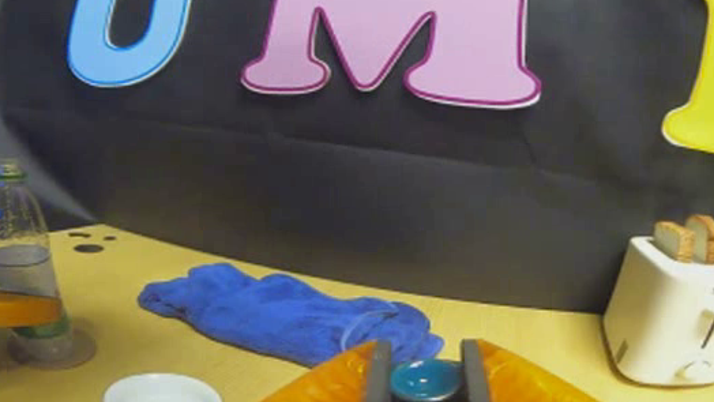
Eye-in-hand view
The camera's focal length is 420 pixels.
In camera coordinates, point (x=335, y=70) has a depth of 47.5 centimeters.
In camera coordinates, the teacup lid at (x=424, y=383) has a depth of 11.5 centimeters.
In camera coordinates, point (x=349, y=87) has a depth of 47.8 centimeters.
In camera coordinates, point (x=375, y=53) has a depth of 45.1 centimeters.
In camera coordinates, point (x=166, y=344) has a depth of 36.2 centimeters.
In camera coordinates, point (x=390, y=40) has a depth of 44.2 centimeters.
